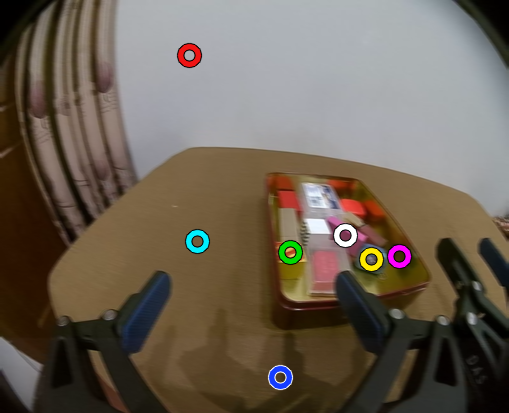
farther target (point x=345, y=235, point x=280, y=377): point x=345, y=235
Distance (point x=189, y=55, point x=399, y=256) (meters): 0.71
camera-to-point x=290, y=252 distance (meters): 0.19
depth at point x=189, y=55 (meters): 0.44
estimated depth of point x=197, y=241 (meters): 0.25
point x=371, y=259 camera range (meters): 0.19
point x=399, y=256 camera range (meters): 0.19
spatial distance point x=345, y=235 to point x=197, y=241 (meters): 0.19
